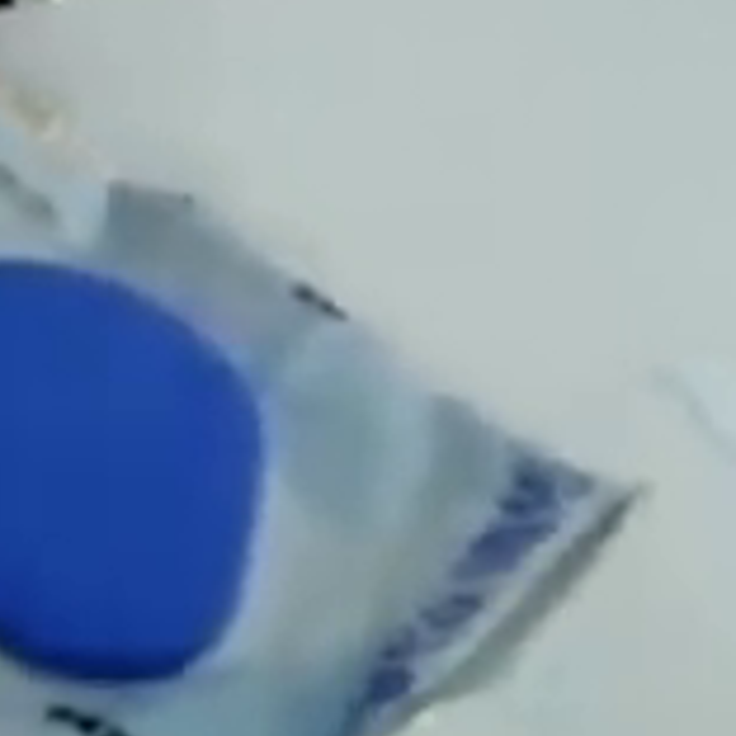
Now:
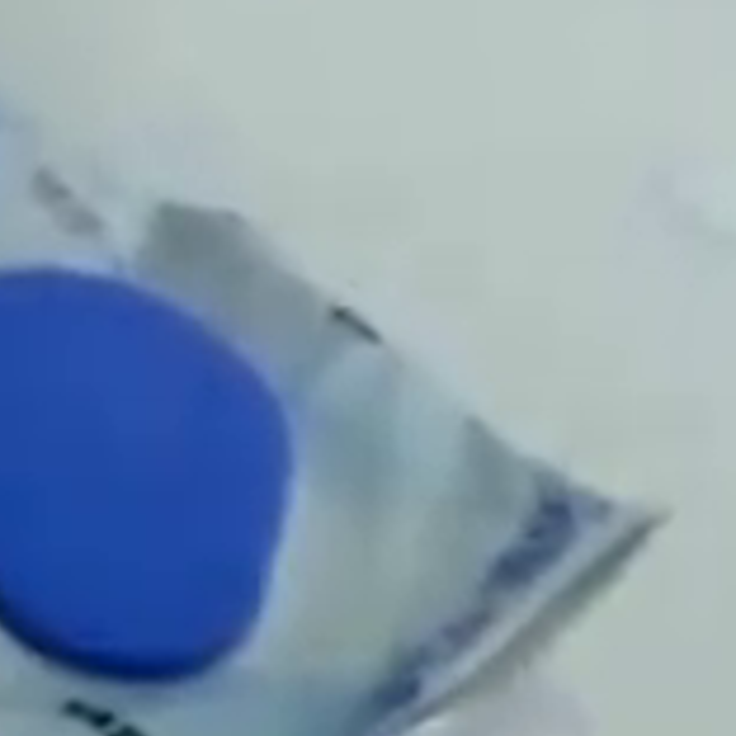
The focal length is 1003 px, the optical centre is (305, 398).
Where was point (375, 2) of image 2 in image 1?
[455, 169]
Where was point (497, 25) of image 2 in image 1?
[555, 203]
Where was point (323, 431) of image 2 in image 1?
moved
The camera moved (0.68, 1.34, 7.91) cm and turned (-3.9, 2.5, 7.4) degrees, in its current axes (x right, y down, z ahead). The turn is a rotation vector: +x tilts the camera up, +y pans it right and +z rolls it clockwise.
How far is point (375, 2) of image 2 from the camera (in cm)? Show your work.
Same point in image 1: (455, 169)
Lens distortion: too large to triangulate
Depth ≈ 39.5 cm
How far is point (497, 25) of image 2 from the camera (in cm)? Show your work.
Same point in image 1: (555, 203)
Lens distortion: too large to triangulate
Depth ≈ 38.7 cm
